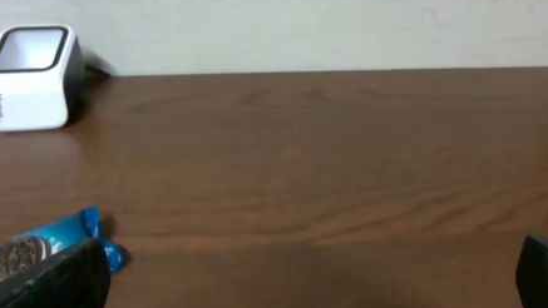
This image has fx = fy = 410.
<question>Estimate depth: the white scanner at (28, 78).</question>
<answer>Estimated at 0.434 m.</answer>
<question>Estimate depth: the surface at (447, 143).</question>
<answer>Estimated at 0.437 m.</answer>
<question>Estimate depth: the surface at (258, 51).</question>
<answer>Estimated at 0.569 m.</answer>
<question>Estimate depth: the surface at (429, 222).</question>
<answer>Estimated at 0.340 m.</answer>
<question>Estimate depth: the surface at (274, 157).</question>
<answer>Estimated at 0.425 m.</answer>
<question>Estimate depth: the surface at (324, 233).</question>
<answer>Estimated at 0.334 m.</answer>
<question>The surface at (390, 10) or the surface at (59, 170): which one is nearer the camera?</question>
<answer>Should be the surface at (59, 170).</answer>
